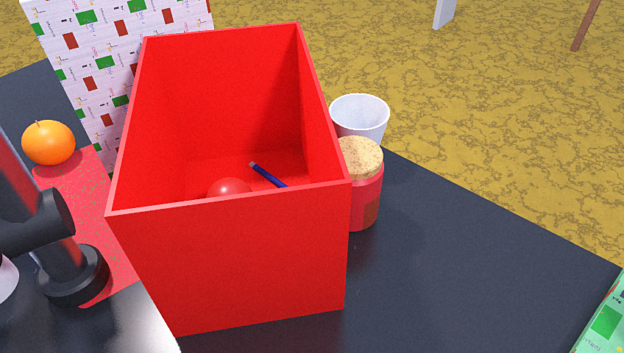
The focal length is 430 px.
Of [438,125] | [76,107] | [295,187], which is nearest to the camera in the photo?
[295,187]

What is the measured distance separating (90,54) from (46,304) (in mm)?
316

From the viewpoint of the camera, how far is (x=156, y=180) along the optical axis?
0.490m

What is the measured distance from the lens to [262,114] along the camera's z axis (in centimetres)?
65.4

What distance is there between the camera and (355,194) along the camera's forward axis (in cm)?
53.2

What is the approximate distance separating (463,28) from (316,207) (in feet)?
7.751

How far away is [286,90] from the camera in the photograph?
0.631 metres

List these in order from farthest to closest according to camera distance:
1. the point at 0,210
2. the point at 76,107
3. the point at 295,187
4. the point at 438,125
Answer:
1. the point at 438,125
2. the point at 76,107
3. the point at 0,210
4. the point at 295,187

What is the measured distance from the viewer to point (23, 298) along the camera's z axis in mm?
531

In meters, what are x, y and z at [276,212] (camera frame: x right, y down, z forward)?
(-0.031, 0.031, 0.366)

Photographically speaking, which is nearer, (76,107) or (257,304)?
(257,304)

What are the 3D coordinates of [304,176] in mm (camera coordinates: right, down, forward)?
(-12, 1, 666)

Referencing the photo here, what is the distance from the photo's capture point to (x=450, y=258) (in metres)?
0.560

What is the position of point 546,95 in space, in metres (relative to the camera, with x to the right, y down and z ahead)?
(1.064, -0.369, 1.938)

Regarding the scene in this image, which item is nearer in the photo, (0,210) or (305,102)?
(0,210)

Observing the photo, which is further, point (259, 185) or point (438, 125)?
point (438, 125)

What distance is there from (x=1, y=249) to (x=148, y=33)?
12.22 inches

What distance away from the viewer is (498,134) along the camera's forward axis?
1.755 m

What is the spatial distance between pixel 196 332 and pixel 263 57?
14.24 inches

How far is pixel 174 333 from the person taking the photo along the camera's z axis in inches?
19.11

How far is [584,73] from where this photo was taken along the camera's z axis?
2058 mm

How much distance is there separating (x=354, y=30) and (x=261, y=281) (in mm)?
2199

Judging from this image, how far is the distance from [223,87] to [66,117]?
37.6 centimetres
